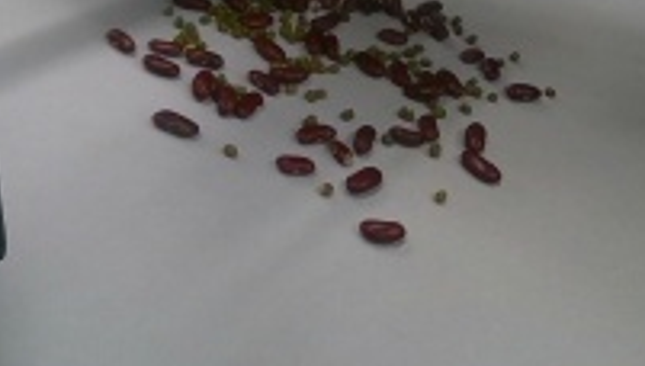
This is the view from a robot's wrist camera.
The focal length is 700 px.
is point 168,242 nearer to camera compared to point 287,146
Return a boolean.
true
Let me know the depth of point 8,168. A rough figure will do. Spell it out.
two hundred twenty-one millimetres
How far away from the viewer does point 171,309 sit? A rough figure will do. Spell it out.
one hundred ninety-nine millimetres
